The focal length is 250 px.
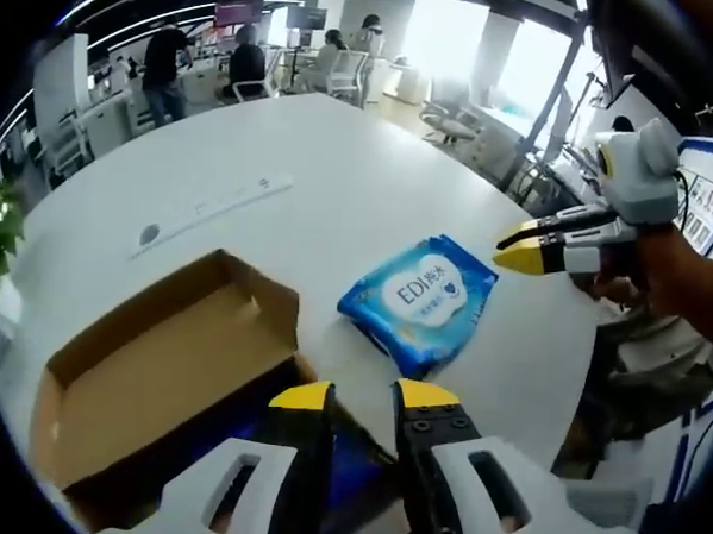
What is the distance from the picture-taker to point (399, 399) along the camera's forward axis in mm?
94

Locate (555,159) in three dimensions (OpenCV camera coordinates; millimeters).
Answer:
(655, -362, 582)

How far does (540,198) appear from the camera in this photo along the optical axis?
1540 millimetres

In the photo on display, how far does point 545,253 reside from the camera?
0.157 m

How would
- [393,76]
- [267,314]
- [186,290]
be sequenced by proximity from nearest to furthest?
[267,314], [186,290], [393,76]

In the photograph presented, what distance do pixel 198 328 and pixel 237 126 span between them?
0.593m

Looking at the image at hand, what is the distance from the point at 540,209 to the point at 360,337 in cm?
171.7

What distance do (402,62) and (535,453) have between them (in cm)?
495.0

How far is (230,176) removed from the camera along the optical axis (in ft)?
1.293

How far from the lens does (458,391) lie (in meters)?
0.227

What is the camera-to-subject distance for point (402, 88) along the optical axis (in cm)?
364.0

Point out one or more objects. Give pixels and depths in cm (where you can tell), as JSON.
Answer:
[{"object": "long pale strip", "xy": [213, 208], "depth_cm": 33.8}, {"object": "blue wipes pack", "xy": [418, 300], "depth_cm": 24.8}, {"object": "open cardboard shoe box", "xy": [154, 369]}]

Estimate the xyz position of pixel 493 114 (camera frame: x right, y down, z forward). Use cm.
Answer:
(111.5, -127.1, 156.8)

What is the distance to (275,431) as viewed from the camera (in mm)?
67

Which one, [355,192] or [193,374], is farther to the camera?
[355,192]

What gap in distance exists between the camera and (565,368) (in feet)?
0.827

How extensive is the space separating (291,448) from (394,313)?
185mm

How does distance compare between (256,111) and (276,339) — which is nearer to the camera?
(276,339)
